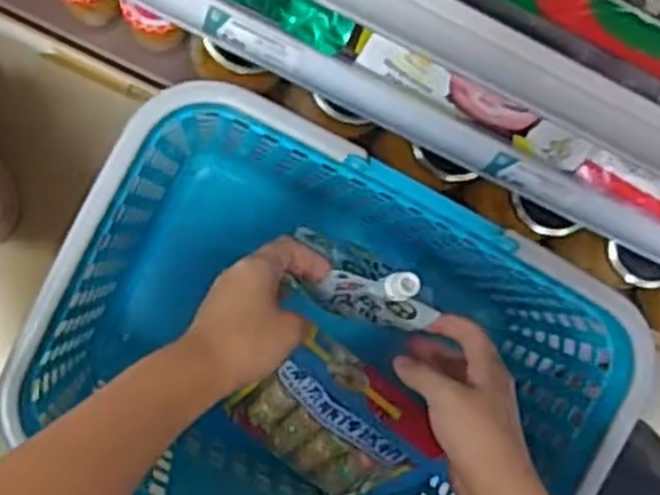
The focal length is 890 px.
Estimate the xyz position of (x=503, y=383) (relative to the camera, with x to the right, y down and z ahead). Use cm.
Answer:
(10.5, 8.3, 54.8)

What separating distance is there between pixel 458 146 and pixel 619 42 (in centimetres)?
26.0

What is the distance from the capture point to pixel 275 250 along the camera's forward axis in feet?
1.788

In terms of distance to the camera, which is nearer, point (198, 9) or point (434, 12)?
point (434, 12)

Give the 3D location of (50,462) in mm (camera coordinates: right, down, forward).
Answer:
(-120, 92, 369)

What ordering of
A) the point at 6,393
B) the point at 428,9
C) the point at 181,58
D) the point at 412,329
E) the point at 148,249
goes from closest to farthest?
the point at 428,9
the point at 6,393
the point at 412,329
the point at 148,249
the point at 181,58

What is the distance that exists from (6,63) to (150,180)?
0.346 metres

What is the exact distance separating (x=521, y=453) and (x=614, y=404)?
14.4 cm

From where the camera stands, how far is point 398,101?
634 millimetres

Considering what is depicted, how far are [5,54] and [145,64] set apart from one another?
21.5 centimetres

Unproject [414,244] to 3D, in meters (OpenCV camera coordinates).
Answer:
(0.070, -0.002, 0.757)

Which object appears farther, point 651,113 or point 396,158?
point 396,158

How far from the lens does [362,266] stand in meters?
0.639

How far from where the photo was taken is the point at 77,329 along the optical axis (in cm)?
71.3

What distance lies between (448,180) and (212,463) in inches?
12.56

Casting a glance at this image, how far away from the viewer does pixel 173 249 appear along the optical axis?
759 millimetres

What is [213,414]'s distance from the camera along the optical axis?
764 millimetres

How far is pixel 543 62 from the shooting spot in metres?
0.422

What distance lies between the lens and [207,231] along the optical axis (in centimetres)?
77.4

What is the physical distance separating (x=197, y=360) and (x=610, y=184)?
0.338 metres

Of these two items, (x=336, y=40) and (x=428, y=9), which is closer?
(x=428, y=9)

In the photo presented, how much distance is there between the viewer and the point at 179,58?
2.727 ft

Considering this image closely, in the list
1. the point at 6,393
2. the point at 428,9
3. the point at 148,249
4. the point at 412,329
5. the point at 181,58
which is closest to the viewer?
the point at 428,9
